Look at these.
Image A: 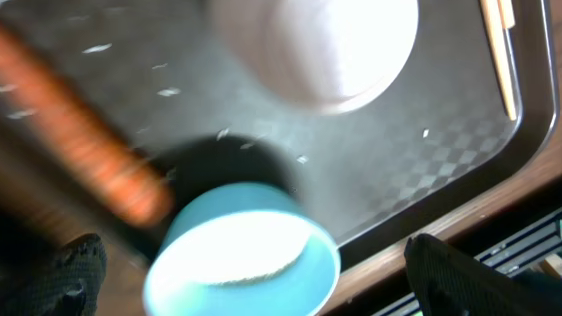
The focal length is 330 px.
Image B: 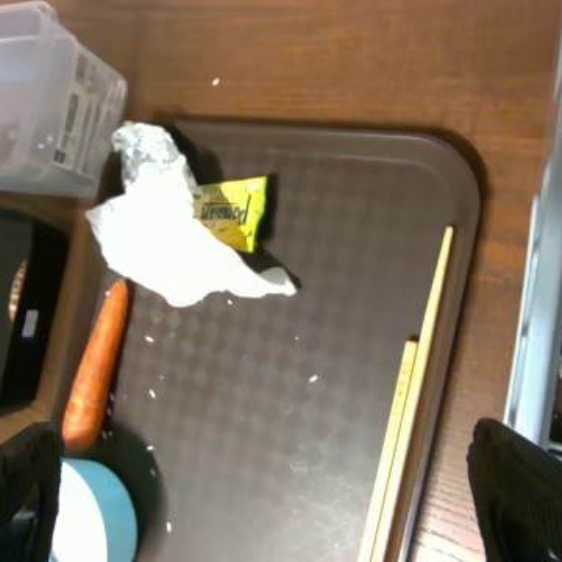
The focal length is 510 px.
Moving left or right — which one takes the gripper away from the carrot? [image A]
Right.
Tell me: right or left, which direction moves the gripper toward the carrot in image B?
Left.
